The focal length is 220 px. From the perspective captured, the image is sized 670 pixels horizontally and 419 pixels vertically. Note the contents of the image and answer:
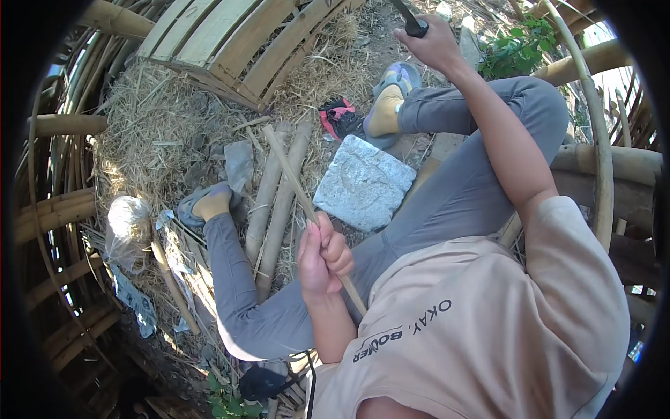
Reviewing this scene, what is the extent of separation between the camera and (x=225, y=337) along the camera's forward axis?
1.335 ft

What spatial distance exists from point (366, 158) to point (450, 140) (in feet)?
0.91

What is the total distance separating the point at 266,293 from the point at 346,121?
21.67 inches

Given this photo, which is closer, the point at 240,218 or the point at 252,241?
the point at 252,241

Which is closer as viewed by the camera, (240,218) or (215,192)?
(215,192)

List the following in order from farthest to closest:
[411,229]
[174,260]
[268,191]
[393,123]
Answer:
1. [174,260]
2. [268,191]
3. [393,123]
4. [411,229]

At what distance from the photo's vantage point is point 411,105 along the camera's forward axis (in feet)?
1.34

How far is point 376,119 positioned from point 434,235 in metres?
0.31

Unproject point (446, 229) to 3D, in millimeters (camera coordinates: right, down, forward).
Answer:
(184, 22, 341)

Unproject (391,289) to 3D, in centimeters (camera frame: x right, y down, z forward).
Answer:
(8.1, 11.8, 32.5)

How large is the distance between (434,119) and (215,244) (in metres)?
0.63

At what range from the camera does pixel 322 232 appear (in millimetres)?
270

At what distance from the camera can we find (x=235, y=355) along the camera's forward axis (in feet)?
1.29

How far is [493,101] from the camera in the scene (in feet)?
0.67

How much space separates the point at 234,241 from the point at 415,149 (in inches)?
22.70

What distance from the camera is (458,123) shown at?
357 mm

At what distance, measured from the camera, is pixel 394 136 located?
1.808 ft

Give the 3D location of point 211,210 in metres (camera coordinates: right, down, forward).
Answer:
(-0.385, -0.019, 0.558)

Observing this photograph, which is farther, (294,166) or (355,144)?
(294,166)

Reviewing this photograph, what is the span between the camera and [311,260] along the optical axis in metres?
0.27

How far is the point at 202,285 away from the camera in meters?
0.62

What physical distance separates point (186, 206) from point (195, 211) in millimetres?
54

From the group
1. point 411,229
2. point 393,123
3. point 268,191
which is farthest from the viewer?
point 268,191
